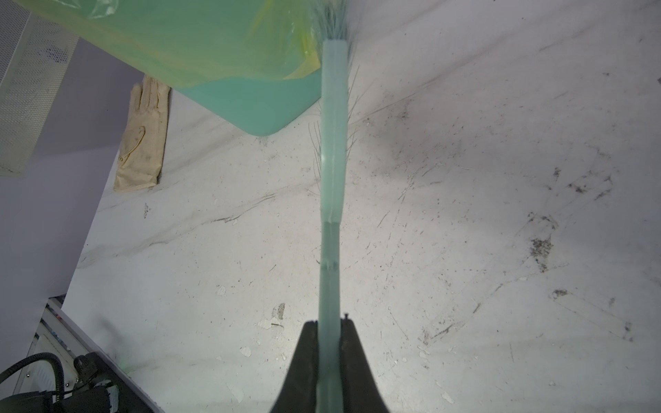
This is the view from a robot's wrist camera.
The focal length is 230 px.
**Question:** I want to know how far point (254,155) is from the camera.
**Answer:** 0.362 meters.

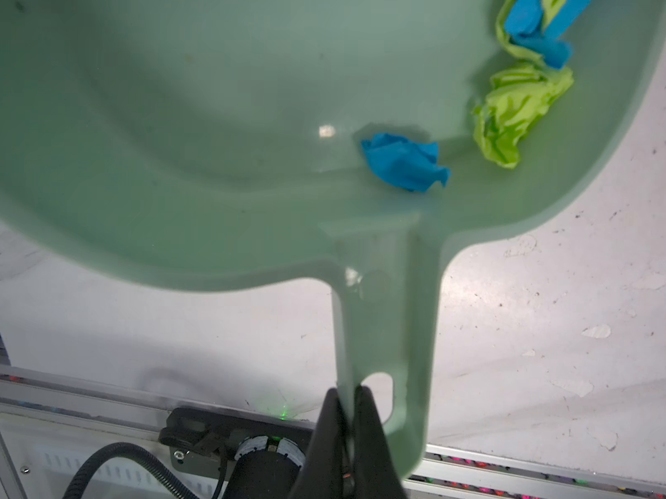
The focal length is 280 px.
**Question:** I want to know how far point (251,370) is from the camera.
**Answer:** 0.241 meters.

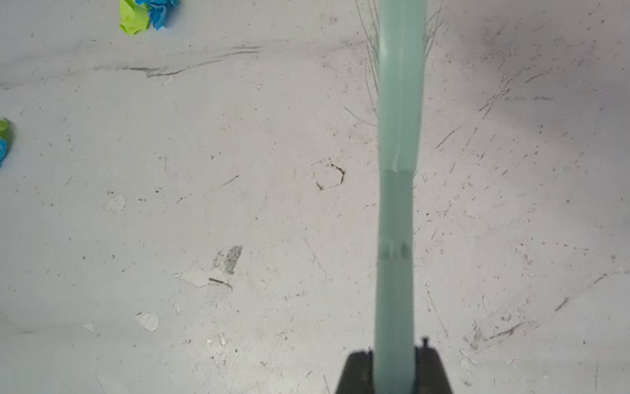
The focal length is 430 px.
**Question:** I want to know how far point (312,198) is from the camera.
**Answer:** 0.301 meters.

